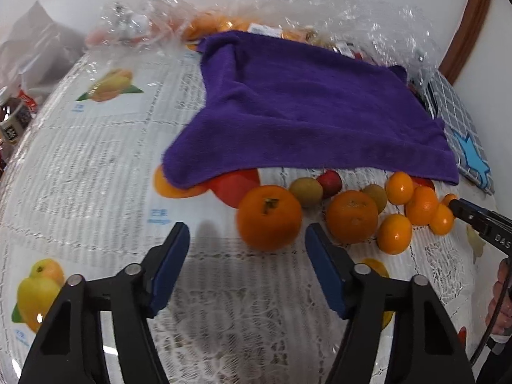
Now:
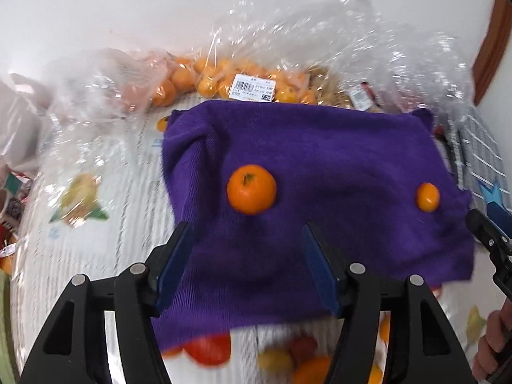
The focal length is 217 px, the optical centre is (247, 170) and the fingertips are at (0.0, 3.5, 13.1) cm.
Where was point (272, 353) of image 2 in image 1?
[300, 182]
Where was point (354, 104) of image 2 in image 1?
[340, 53]
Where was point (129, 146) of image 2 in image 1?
[163, 55]
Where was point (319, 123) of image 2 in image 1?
[314, 58]
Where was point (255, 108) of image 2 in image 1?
[268, 39]
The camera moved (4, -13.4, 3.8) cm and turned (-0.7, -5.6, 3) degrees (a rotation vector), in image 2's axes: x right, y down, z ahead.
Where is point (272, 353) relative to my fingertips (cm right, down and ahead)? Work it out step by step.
Match in image 1: (300, 182)
Lens distortion: too large to triangulate
Depth: about 11.9 cm
Right of the camera: about 1.9 cm
Down from the camera: about 13.8 cm
Offset = (right, down, depth) - fingertips = (1.9, 13.8, 11.9) - (0.0, 3.5, 13.1) = (1.9, 10.3, -1.2) cm
Would closing now pinch that exact spot? no
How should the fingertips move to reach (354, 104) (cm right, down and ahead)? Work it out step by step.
Match in image 1: (340, 53)
Lens distortion: too large to triangulate
Depth: about 26.6 cm
Right of the camera: about 14.9 cm
Down from the camera: about -9.2 cm
Offset = (right, down, depth) - fingertips = (14.9, -9.2, 26.6) - (0.0, 3.5, 13.1) = (14.9, -12.7, 13.5) cm
Would closing now pinch that exact spot? no
